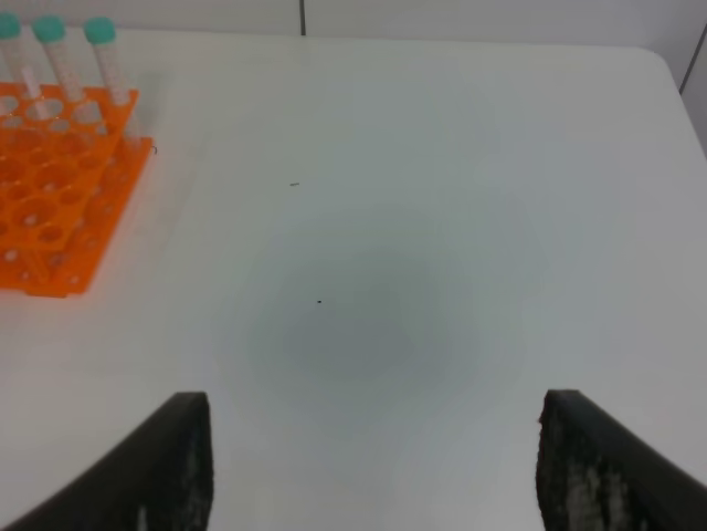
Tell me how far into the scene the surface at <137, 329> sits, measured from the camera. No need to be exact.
0.44 m
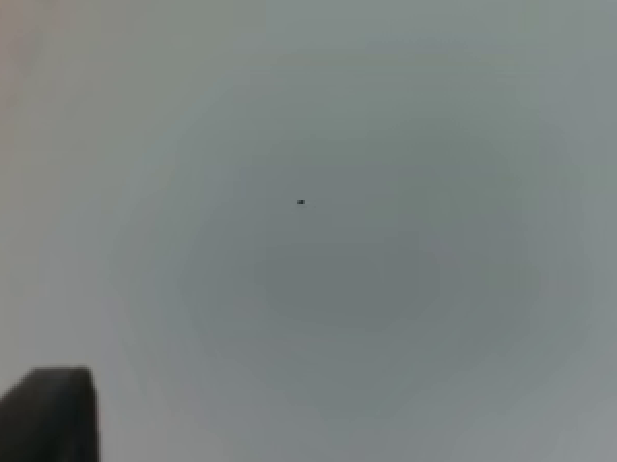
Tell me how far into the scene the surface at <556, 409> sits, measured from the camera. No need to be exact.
0.40 m
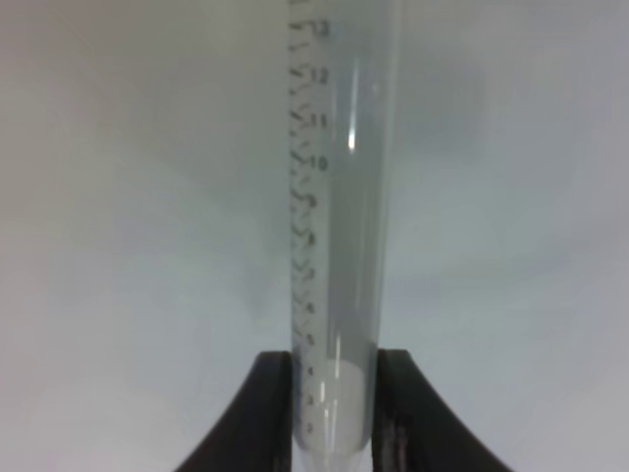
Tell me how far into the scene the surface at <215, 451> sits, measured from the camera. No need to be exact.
0.08 m
